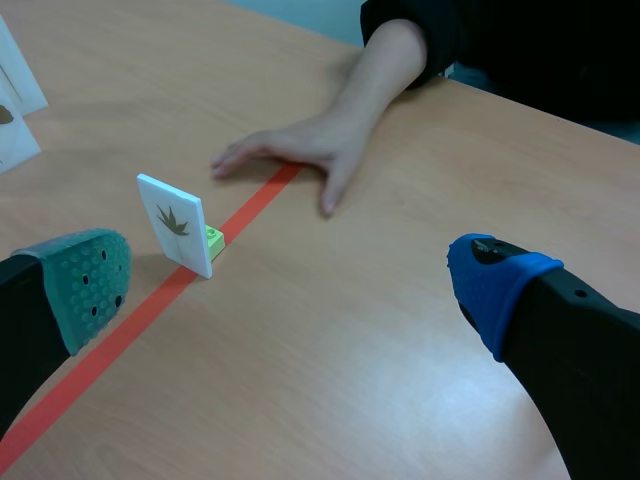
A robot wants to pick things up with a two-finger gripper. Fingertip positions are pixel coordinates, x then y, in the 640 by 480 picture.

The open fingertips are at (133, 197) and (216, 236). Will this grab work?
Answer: Yes

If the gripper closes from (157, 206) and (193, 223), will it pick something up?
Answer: No

